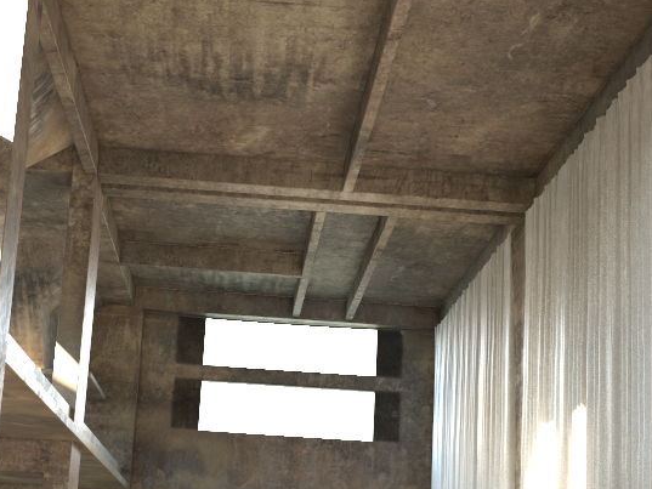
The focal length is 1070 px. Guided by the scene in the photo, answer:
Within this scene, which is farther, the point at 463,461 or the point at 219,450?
the point at 219,450

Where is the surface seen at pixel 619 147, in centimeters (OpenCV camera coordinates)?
(412, -132, 1563)

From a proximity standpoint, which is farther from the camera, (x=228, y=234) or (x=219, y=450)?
(x=219, y=450)

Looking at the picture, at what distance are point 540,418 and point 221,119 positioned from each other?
24.4 feet

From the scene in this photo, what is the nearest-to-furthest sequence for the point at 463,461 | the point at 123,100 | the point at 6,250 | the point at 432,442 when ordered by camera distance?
the point at 6,250
the point at 123,100
the point at 463,461
the point at 432,442

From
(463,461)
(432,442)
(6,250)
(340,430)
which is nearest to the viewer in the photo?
(6,250)

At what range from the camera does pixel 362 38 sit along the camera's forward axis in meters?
16.1

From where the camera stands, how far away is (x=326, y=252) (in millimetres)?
25280

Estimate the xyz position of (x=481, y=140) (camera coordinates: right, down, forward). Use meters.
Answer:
(2.68, -1.76, 19.14)

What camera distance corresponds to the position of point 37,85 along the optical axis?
17.2 meters

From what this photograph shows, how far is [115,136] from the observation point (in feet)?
64.3

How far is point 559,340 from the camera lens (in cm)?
1743

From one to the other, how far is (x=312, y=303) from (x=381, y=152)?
32.2ft

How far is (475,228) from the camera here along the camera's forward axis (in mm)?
23313

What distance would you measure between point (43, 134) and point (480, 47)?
7500mm

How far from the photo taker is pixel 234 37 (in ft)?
53.0

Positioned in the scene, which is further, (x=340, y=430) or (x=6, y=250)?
(x=340, y=430)

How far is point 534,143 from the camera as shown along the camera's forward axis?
62.9ft

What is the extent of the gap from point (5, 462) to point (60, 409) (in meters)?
2.88

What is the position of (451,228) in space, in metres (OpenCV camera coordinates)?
(2.67, -0.31, 23.38)

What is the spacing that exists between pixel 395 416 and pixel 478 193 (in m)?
9.84

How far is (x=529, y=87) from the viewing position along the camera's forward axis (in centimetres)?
1728

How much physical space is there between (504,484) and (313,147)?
283 inches
